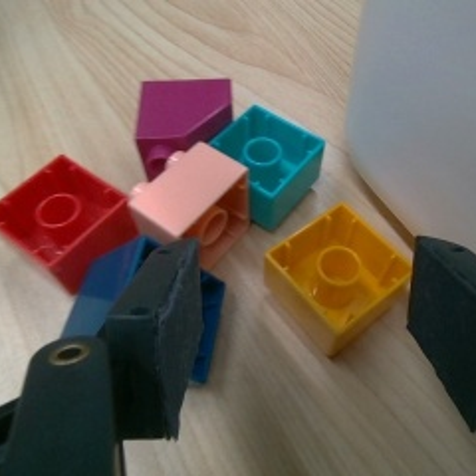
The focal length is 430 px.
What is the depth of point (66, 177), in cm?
14.3
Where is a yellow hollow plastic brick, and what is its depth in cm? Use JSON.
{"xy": [338, 272], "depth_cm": 13.0}
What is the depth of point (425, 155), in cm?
11.9
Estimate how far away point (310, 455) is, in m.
0.12
